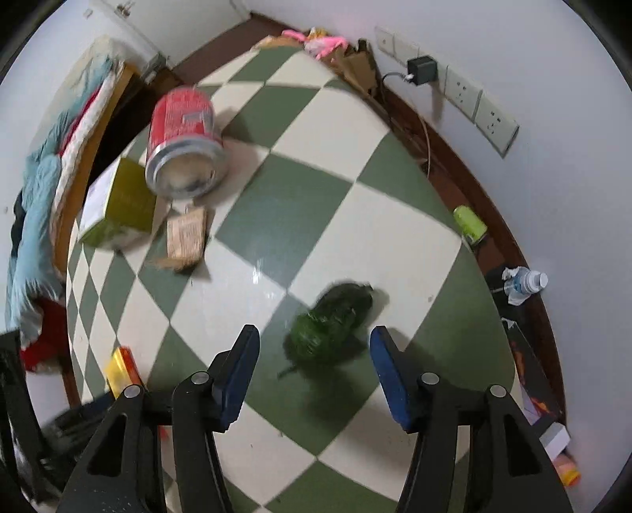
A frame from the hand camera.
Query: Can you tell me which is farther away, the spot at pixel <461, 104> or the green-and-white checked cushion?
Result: I don't see the green-and-white checked cushion anywhere in the frame.
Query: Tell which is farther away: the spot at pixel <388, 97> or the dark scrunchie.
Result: I can't see the dark scrunchie here.
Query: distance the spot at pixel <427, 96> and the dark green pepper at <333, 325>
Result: 58.5 cm.
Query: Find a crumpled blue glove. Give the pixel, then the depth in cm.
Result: I'd need a view that shows the crumpled blue glove, and this one doesn't.
